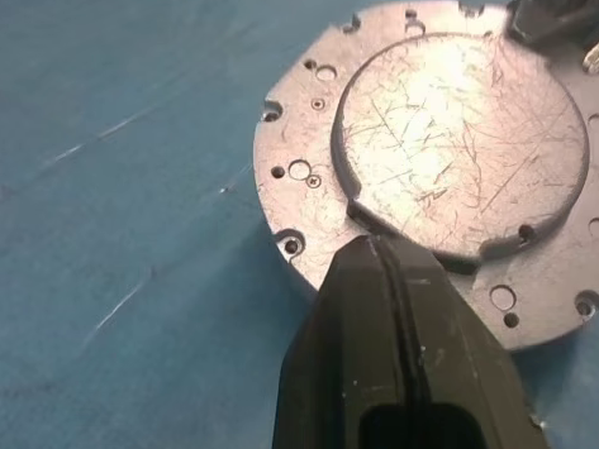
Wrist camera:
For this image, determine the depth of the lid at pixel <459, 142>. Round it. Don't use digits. eleven centimetres
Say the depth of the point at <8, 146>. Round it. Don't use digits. nineteen centimetres
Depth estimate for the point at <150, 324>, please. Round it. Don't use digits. fourteen centimetres
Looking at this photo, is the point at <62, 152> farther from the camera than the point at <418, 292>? yes
